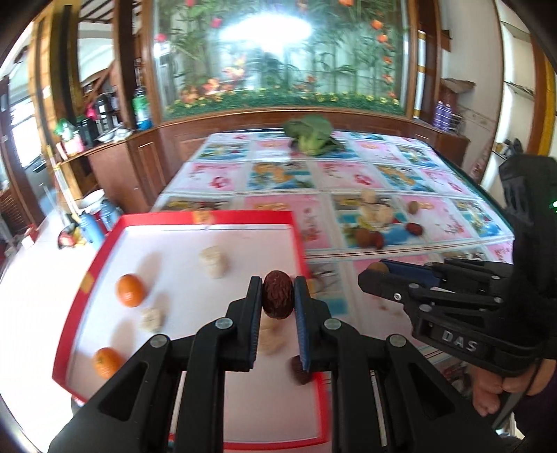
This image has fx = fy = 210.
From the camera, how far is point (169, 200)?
341 millimetres
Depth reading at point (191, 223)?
276 millimetres
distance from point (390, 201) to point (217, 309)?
324 millimetres
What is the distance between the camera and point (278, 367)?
150 millimetres
